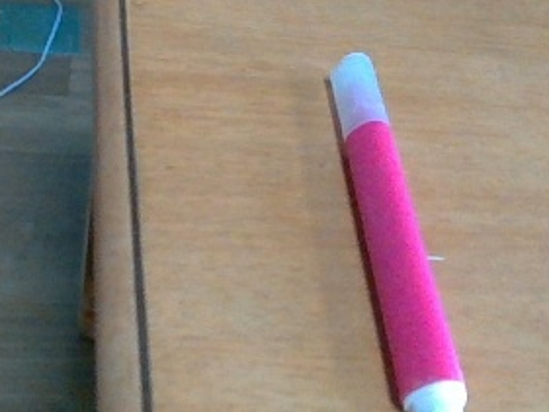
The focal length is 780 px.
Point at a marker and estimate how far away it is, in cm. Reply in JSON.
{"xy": [397, 239], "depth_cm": 20.9}
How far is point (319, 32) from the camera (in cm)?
29.3
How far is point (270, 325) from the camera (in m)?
0.20
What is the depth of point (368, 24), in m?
0.30
